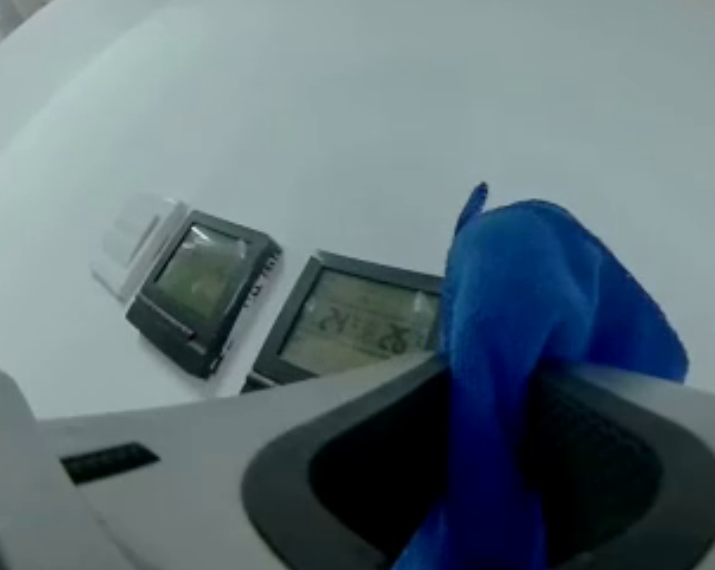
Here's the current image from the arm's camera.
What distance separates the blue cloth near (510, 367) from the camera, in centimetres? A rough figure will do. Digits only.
10

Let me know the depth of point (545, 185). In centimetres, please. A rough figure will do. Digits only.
17

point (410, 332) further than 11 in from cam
no

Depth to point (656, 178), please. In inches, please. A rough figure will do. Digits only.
5

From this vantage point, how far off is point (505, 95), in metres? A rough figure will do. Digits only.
0.22

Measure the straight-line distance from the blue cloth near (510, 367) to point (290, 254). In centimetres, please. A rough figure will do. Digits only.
16

